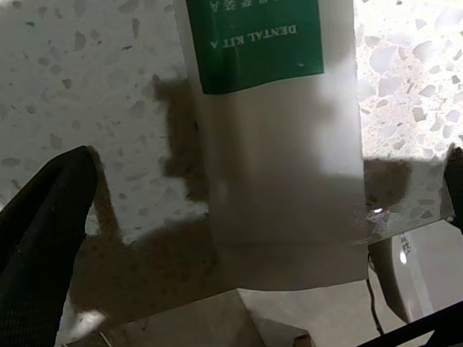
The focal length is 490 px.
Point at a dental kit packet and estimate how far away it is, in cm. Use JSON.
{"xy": [270, 103], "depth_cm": 11.1}
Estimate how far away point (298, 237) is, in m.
0.128
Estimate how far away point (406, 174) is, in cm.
12.7
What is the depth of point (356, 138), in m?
0.120
